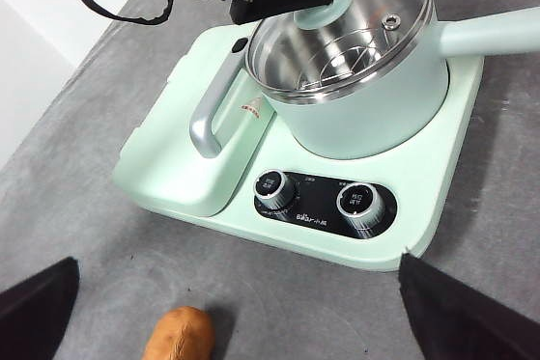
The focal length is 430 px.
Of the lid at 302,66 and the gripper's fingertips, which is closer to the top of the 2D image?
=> The lid at 302,66
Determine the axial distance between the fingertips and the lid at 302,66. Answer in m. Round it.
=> 0.29 m
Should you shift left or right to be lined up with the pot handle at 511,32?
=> Right
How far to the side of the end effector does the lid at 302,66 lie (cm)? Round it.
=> 6 cm to the right
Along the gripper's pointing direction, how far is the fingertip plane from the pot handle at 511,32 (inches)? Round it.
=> 8 in
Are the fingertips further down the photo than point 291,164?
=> Yes
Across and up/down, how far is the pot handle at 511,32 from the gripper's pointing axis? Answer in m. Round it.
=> 0.19 m to the right, then 0.05 m up
